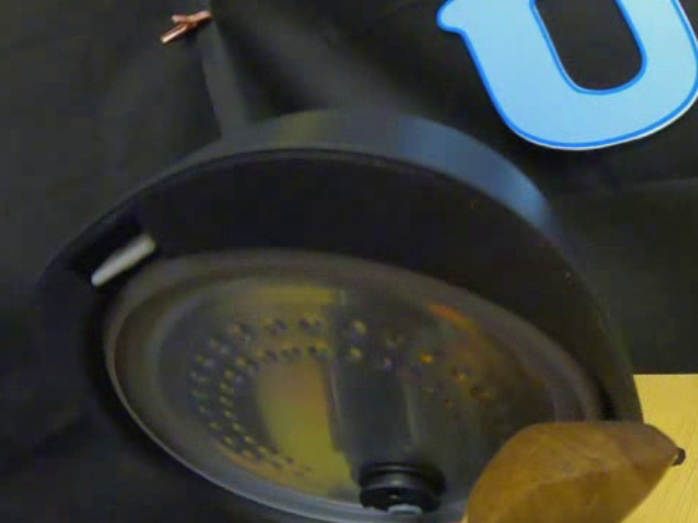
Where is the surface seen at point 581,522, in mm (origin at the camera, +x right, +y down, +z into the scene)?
(38, 52, 63)

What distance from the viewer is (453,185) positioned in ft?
0.299

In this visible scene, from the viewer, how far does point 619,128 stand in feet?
1.535

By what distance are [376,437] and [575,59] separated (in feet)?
1.736

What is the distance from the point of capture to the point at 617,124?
468 millimetres

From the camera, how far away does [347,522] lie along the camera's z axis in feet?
0.707

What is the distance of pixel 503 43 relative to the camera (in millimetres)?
520

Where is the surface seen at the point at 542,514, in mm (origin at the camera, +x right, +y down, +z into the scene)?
(31, 50, 65)

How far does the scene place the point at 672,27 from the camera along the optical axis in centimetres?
38.0

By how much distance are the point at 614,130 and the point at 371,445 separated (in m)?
0.495

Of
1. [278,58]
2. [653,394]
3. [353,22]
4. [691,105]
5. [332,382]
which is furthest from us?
[278,58]

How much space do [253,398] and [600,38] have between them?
55.1cm

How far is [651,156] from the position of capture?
461mm

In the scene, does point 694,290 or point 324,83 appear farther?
point 324,83

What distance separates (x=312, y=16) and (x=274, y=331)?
27.09 inches

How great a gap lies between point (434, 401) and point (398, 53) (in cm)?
60.8

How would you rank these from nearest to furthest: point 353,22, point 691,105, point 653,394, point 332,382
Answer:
point 332,382
point 691,105
point 653,394
point 353,22

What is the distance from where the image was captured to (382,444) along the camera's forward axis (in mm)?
173

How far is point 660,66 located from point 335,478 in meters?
0.550

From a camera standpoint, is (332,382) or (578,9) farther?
(578,9)

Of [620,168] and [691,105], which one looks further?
[620,168]

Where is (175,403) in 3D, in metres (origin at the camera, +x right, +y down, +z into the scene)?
(-0.079, 0.064, 0.187)

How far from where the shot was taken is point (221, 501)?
21.8 cm
